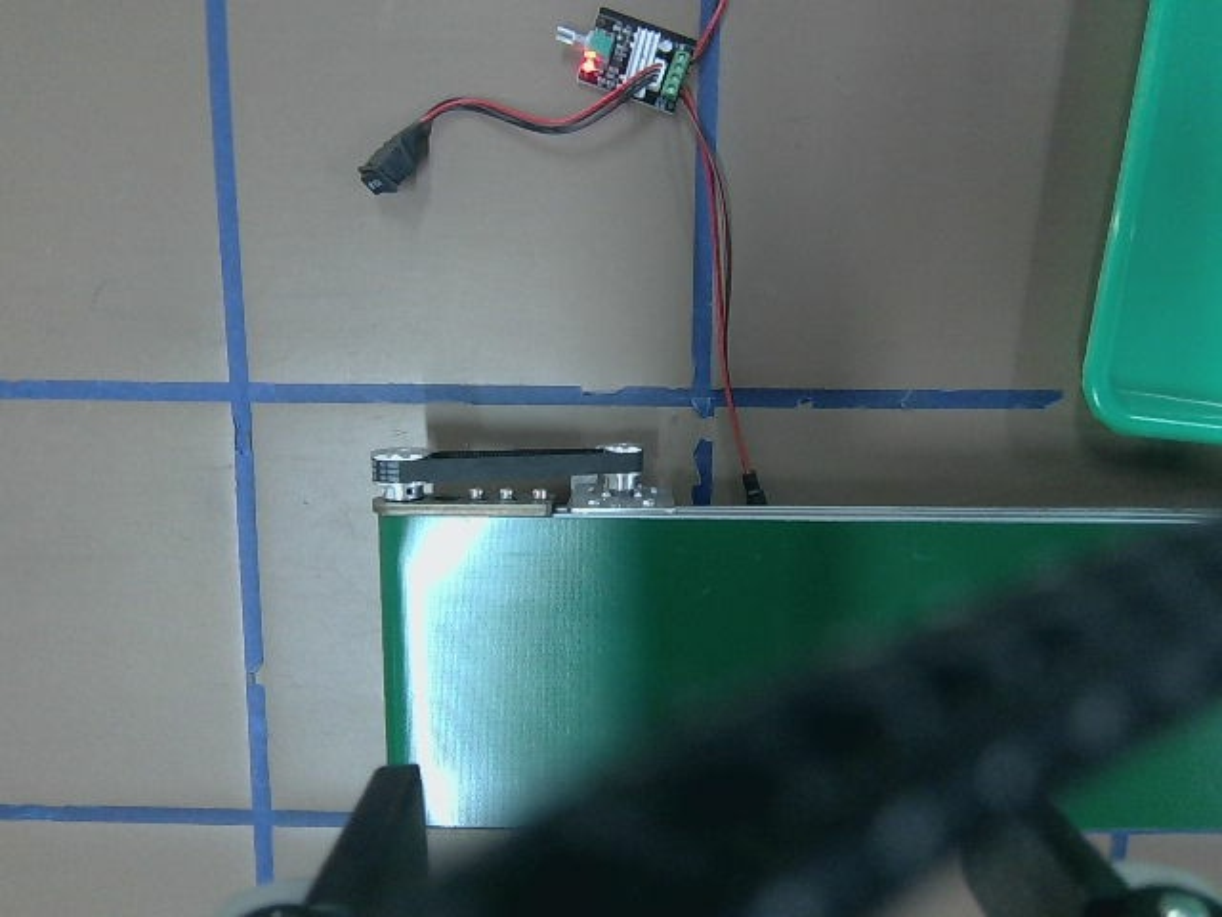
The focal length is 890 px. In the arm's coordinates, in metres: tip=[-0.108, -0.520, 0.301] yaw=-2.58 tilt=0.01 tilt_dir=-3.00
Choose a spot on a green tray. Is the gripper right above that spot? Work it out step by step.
Green tray: at (1152, 377)
Going straight down, the gripper lands at: (645, 530)
Error right in the picture ≈ 0.262 m
Error up in the picture ≈ 0.062 m
Picture right, in the arm's axes = (cos(yaw), sin(yaw)) = (cos(-2.58), sin(-2.58)) = (-0.846, -0.533)
Picture up, in the arm's axes = (-sin(yaw), cos(yaw)) = (0.533, -0.846)
Move = error right * picture right + error up * picture up = 0.262 * (-0.846, -0.533) + 0.062 * (0.533, -0.846) = (-0.189, -0.192) m
New position = tip + move = (-0.108, -0.520) + (-0.189, -0.192) = (-0.297, -0.712) m
Length of the move = sqrt((-0.189)^2 + (-0.192)^2) = 0.269 m
Lined up (within 0.02 m)? 0.269 >= 0.02, so no
